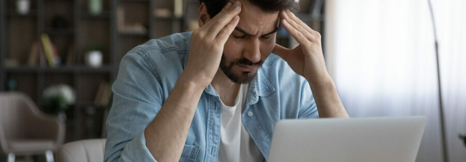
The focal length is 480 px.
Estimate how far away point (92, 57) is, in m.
5.09
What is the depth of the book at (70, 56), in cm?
516.4
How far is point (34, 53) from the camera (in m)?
5.05
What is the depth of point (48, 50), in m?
5.02
